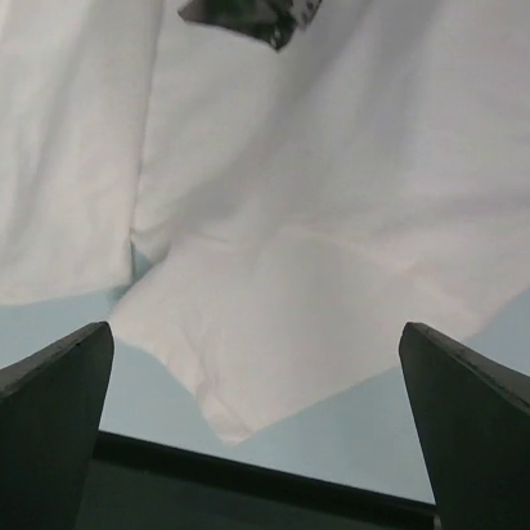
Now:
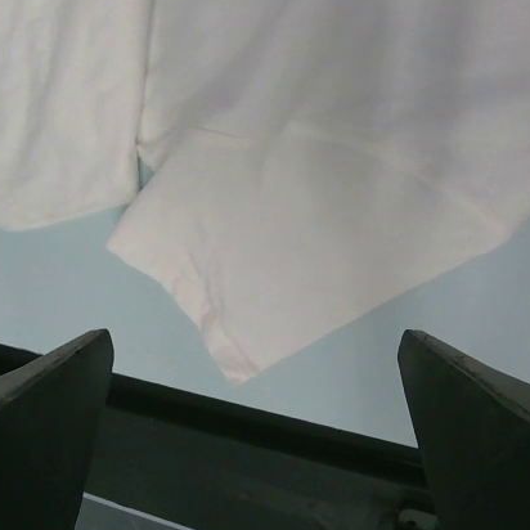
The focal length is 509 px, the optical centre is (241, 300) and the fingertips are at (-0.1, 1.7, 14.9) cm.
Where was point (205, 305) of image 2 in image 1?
[199, 376]
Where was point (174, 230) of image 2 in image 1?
[170, 312]
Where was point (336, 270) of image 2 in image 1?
[326, 349]
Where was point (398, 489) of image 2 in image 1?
out of view
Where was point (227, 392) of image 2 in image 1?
[220, 450]
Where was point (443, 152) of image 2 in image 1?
[427, 255]
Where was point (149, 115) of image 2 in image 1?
[143, 207]
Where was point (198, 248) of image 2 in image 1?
[193, 329]
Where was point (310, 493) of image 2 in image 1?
out of view
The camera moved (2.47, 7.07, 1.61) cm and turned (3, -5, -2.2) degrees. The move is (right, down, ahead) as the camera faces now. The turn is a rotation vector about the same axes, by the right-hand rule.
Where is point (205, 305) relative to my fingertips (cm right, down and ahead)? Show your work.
In image 1: (199, 376)
Lens distortion: small
With the camera's turn undone = (199, 376) rotated by (-3, 5, 2.2) degrees = (240, 402)
Disparity in y = 402 − 305 = 97 px
Pixels from centre = 402 − 300 = 102 px
Depth = (focal length × move down − pixels from centre × move ahead) ÷ disparity = (509 × 7.07 − 102 × 1.61) ÷ 97 = (3598.63 − 164.22) ÷ 97 = 3434.41 ÷ 97 = 35.4 cm
Right of the camera = (x − centre x) × depth ÷ focal length = (205 − 241) × 35.4 ÷ 509 = -2.5 cm
Down from the camera = (y − centre y) × depth ÷ focal length = (305 − 300) × 35.4 ÷ 509 = 0.3 cm
Offset = (right, down, depth) − fingertips = (-2.5, 0.3, 35.4) − (-0.1, 1.7, 14.9) = (-2.4, -1.4, 20.5) cm
Between the fingers? no
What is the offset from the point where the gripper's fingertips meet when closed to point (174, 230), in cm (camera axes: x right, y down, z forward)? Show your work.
In image 1: (170, 312)
Lens distortion: small
With the camera's turn undone = (170, 312) rotated by (-3, 5, 2.2) degrees = (214, 337)
Disparity in y = 337 − 230 = 107 px
Pixels from centre = 337 − 300 = 37 px
Depth = (focal length × move down − pixels from centre × move ahead) ÷ disparity = (509 × 7.07 − 37 × 1.61) ÷ 107 = (3598.63 − 59.57) ÷ 107 = 3539.06 ÷ 107 = 33.1 cm
Right of the camera = (x − centre x) × depth ÷ focal length = (174 − 241) × 33.1 ÷ 509 = -4.4 cm
Down from the camera = (y − centre y) × depth ÷ focal length = (230 − 300) × 33.1 ÷ 509 = -4.6 cm
Offset = (right, down, depth) − fingertips = (-4.4, -4.6, 33.1) − (-0.1, 1.7, 14.9) = (-4.3, -6.3, 18.2) cm
Between the fingers? no
